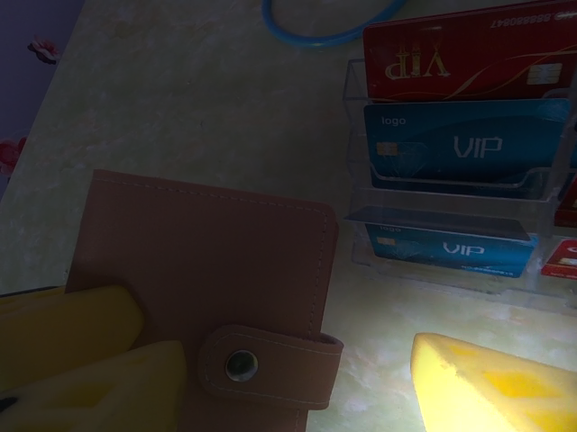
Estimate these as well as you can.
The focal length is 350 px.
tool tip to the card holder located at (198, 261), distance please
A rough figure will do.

Roughly 0.04 m.

